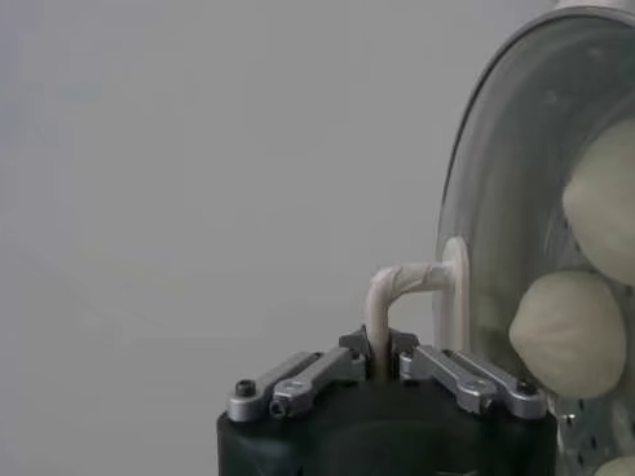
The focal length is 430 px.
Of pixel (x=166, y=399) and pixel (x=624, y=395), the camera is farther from pixel (x=166, y=399).
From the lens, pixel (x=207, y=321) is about 50.3 centimeters away.
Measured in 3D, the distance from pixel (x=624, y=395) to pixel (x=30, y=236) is 57.7 centimeters.
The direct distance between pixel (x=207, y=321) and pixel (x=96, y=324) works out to 12.4 centimeters.
